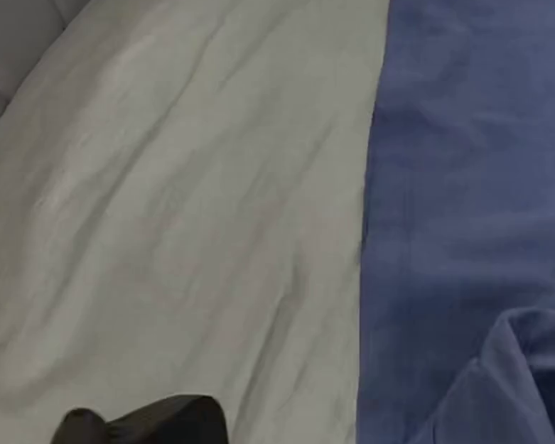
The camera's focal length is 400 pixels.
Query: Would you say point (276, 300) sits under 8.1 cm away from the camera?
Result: No.
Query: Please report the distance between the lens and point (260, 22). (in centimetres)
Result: 29.3 cm.
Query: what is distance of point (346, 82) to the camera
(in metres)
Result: 0.226 m.
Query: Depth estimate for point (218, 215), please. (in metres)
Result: 0.211 m.
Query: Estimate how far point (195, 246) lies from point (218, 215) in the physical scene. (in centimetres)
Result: 2.0 cm.
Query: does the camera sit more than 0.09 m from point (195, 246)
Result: Yes.
